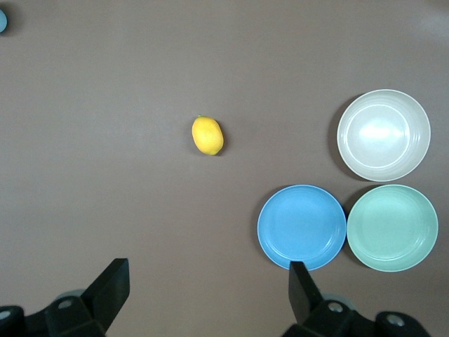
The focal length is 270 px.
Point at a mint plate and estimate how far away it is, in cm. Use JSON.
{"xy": [392, 227], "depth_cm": 61.3}
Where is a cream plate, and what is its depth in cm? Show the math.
Position in the image: (384, 135)
Edges: (337, 135), (431, 135)
Span in pixels = 431 − 337 = 94 px
Physical span ≈ 20.1 cm
Distance = focal length × physical span / span in pixels = 270 × 20.1 / 94 = 57.7 cm
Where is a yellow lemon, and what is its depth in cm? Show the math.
Position in the image: (208, 135)
Edges: (208, 116), (208, 154)
Span in pixels = 154 − 116 = 38 px
Physical span ≈ 7.9 cm
Distance = focal length × physical span / span in pixels = 270 × 7.9 / 38 = 56.1 cm
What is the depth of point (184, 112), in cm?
62.4
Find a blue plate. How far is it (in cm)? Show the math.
Position in the image: (302, 227)
Edges: (257, 227), (346, 227)
Span in pixels = 346 − 257 = 89 px
Physical span ≈ 19.9 cm
Distance = focal length × physical span / span in pixels = 270 × 19.9 / 89 = 60.4 cm
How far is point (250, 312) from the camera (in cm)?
65.2
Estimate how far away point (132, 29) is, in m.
0.61
